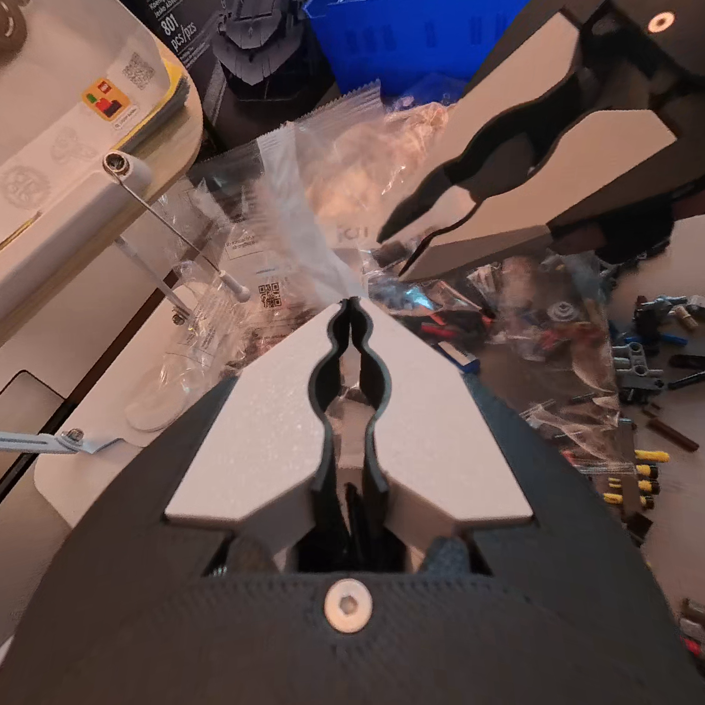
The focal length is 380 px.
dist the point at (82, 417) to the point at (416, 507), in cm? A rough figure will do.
38
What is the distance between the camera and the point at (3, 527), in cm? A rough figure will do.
32
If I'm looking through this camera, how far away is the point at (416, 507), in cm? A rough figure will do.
7
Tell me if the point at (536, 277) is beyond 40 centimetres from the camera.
no
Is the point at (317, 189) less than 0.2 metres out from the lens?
no
